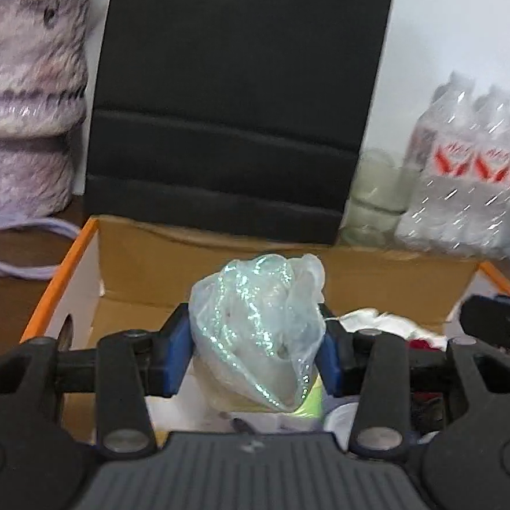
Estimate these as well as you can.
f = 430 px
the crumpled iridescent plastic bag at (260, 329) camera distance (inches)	5
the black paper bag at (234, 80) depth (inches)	15
